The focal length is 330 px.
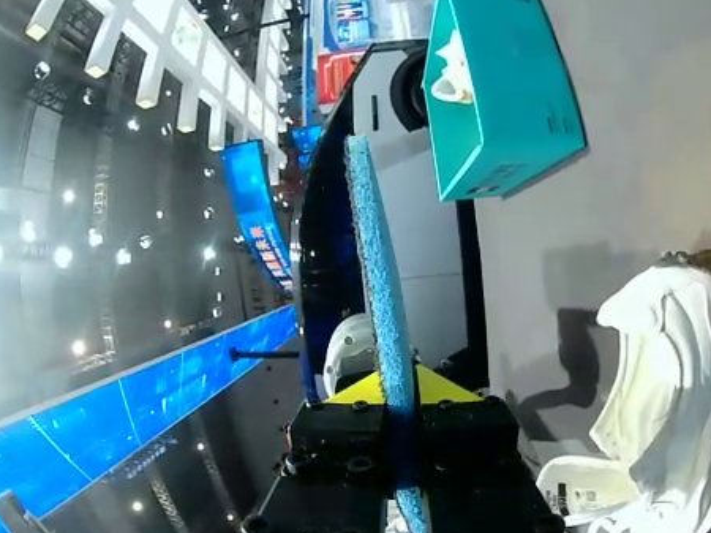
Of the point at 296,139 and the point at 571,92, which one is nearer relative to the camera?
the point at 571,92

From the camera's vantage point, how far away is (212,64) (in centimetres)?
564.7

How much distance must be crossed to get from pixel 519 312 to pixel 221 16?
322.49 inches

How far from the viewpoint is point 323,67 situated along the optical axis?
5.89 m

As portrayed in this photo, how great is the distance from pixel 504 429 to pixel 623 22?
366 millimetres

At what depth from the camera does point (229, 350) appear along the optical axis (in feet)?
20.25

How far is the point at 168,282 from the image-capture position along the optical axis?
529.1 cm

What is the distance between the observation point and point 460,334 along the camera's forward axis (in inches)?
103.93

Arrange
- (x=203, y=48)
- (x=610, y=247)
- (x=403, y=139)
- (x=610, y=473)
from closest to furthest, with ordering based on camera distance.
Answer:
(x=610, y=473) → (x=610, y=247) → (x=403, y=139) → (x=203, y=48)

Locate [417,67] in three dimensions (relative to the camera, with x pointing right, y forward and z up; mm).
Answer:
(500, 2535, 1749)

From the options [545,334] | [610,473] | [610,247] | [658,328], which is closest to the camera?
[658,328]

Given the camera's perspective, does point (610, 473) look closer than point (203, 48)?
Yes

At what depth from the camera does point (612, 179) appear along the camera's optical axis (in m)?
0.28

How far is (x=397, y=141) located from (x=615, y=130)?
2530mm

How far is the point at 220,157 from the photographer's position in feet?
20.82

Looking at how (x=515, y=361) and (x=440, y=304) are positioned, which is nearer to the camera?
(x=515, y=361)

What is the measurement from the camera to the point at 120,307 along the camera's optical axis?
4337mm

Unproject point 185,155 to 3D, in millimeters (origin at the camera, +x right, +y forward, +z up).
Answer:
(-3293, 5542, 2010)

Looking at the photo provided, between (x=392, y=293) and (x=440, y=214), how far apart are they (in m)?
2.65

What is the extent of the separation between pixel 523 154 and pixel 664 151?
184 millimetres

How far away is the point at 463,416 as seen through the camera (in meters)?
0.08

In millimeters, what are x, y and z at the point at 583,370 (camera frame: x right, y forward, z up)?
(315, 376, -155)

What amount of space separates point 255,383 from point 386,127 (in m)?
5.68
